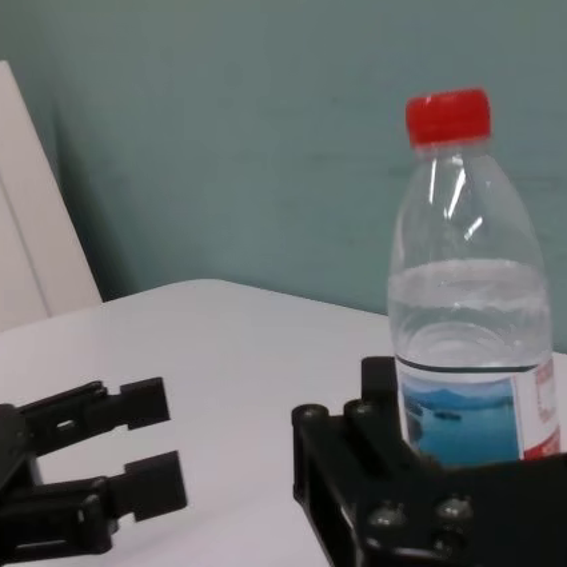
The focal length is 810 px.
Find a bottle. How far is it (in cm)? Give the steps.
Position in the image: (468, 303)
Endpoints: (389, 287), (541, 269)
Size in the image = √((541 - 389)² + (287 - 269)²) = 153 px
True size ≈ 5.9 cm
Distance from the camera = focal length · true size / size in the image = 810 · 5.9 / 153 = 31.2 cm
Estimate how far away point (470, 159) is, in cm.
30.3
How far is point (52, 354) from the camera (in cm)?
82.4
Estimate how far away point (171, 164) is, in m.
1.069
